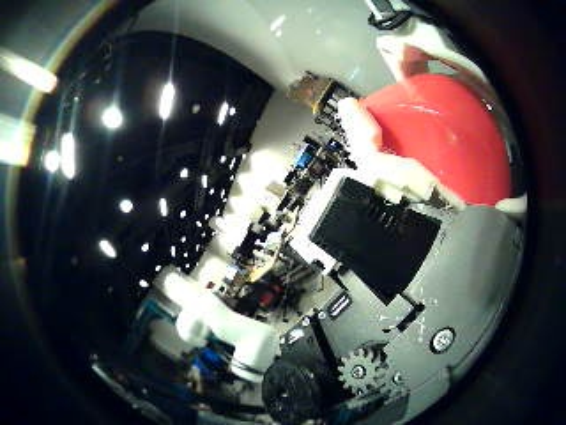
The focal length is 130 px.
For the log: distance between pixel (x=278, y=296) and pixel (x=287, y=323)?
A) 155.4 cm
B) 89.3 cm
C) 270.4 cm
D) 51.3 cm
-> D
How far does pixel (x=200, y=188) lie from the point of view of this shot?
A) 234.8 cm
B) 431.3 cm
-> B
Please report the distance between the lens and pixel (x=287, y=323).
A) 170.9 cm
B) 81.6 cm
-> A
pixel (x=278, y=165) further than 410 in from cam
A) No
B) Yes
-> A
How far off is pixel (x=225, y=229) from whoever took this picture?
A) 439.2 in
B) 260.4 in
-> B
